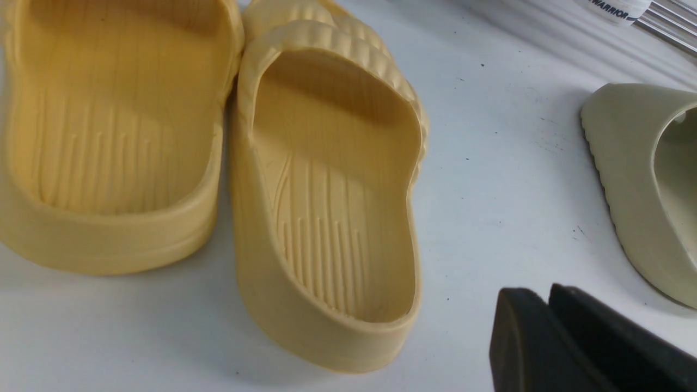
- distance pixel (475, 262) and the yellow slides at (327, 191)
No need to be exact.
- About 96 mm, straight-line.
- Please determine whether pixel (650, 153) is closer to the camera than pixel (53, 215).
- nope
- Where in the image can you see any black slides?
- No black slides in view, so I can't say.
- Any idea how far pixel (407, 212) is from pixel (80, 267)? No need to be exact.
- Roughly 142 mm.
